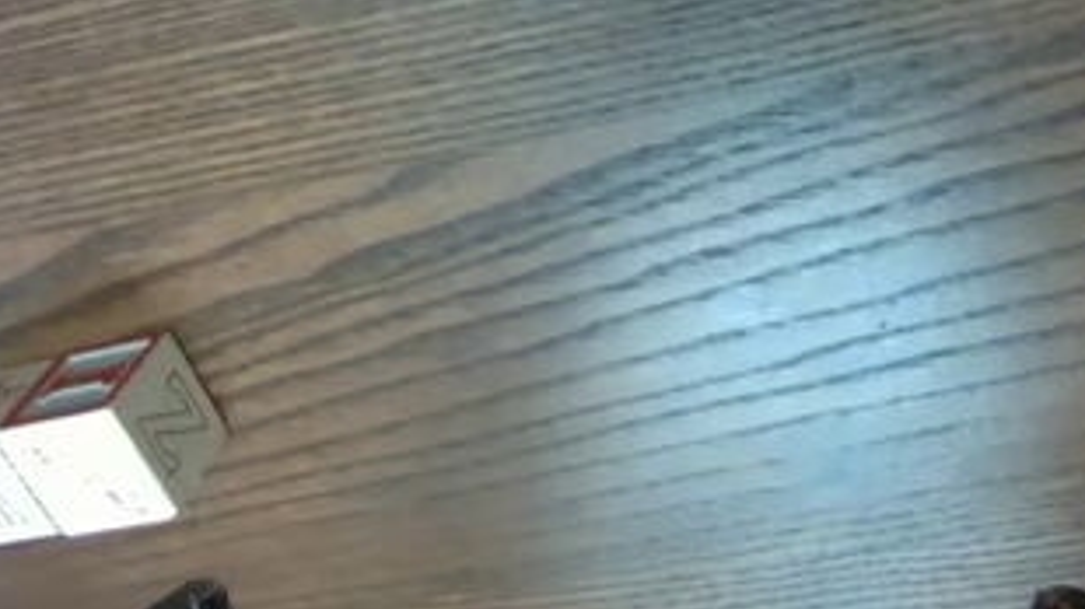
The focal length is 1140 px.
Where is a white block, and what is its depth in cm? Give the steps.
Location: (68, 449)
Edges: (33, 365), (75, 532)
Span in the image = √((75 - 33)² + (532 - 365)²) = 172 px
Actual span ≈ 3.9 cm
Distance from the camera = focal length · actual span / span in the image = 1140 · 3.9 / 172 = 25.8 cm
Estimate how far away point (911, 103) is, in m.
0.210
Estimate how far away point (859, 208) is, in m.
0.222
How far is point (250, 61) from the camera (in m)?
0.220
